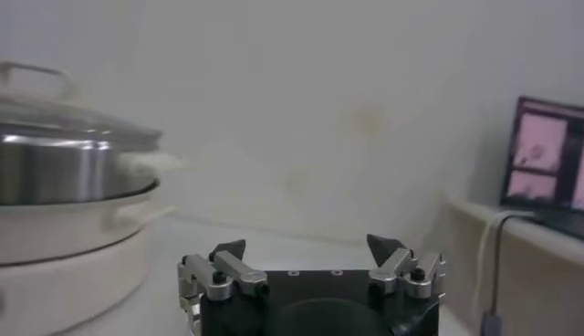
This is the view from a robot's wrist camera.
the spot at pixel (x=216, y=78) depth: 73.2 cm
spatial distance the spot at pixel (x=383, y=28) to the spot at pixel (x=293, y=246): 56.9 cm
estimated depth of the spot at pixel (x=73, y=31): 68.7 cm
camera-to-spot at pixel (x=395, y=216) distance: 77.7 cm
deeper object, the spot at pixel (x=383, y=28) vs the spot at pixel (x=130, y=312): the spot at pixel (x=383, y=28)
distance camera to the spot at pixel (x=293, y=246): 66.9 cm
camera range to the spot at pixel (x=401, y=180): 77.1 cm
